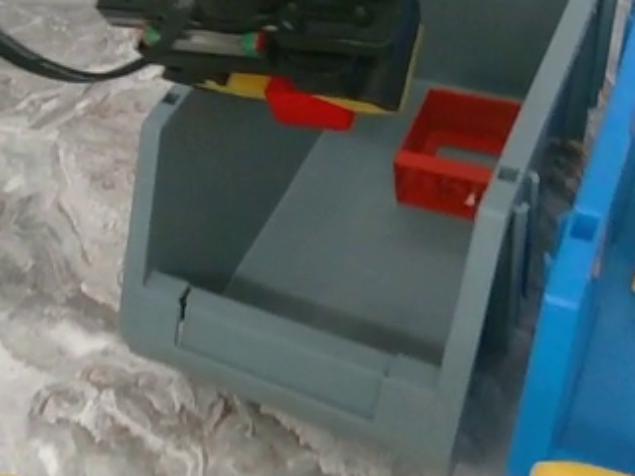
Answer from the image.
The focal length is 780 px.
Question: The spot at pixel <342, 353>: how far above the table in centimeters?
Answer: Its height is 5.9 cm.

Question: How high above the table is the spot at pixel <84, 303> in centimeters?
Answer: Its height is 0.0 cm.

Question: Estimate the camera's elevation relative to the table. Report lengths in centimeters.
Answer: It's 32.0 cm up.

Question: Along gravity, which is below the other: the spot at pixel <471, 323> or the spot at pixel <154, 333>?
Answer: The spot at pixel <154, 333> is lower.

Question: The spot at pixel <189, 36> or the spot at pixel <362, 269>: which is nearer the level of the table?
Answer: The spot at pixel <362, 269> is lower.

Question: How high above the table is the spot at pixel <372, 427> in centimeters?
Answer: Its height is 4.5 cm.

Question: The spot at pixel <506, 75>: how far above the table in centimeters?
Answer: Its height is 2.0 cm.

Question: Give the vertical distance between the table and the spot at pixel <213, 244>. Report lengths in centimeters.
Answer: It's 3.5 cm up.

